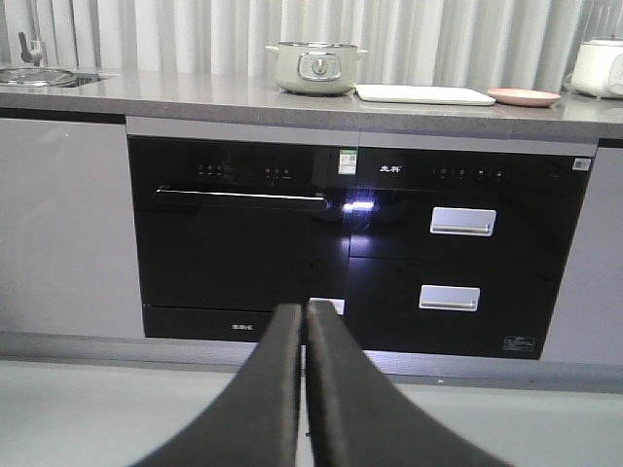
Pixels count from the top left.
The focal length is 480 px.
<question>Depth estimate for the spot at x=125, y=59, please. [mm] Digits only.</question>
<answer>1782</answer>
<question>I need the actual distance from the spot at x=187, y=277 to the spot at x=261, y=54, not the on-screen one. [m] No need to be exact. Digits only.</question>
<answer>0.88</answer>
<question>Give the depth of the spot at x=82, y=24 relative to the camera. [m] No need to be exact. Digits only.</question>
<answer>1.71</answer>
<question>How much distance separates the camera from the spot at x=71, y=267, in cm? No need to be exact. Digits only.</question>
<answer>135</answer>
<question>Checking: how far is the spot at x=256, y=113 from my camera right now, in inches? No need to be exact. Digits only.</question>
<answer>46</answer>
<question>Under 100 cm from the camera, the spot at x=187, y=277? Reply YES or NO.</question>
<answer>NO</answer>
